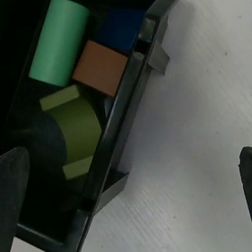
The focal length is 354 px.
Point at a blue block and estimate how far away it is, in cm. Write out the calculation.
Position in the image: (123, 27)
Edges: (110, 47), (127, 8)
Apparent size = √((127 - 110)² + (47 - 8)²) = 43 px
Real size ≈ 3.0 cm
Distance = focal length · real size / apparent size = 354 · 3.0 / 43 = 24.7 cm
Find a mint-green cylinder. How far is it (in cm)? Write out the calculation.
Position in the image: (60, 40)
Edges: (46, 83), (72, 0)
Apparent size = √((72 - 46)² + (83 - 0)²) = 87 px
Real size ≈ 6.1 cm
Distance = focal length · real size / apparent size = 354 · 6.1 / 87 = 24.8 cm
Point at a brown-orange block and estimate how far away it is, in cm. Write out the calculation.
Position in the image: (100, 67)
Edges: (92, 87), (109, 48)
Apparent size = √((109 - 92)² + (87 - 48)²) = 43 px
Real size ≈ 3.0 cm
Distance = focal length · real size / apparent size = 354 · 3.0 / 43 = 24.7 cm
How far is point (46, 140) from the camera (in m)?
0.28
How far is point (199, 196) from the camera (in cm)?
25.0
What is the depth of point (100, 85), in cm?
24.5
